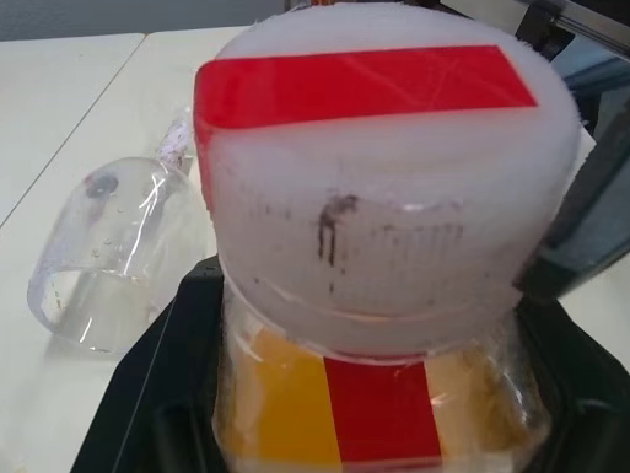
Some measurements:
The surface at (296, 22) lies at roughly 2.5 inches from the camera.
The camera sees the surface at (84, 329) at a depth of 9.5 inches.
The distance between the camera and the surface at (626, 388) comes out to 2.5 inches.
The surface at (378, 375) lies at a distance from the surface at (84, 329) of about 8.6 inches.
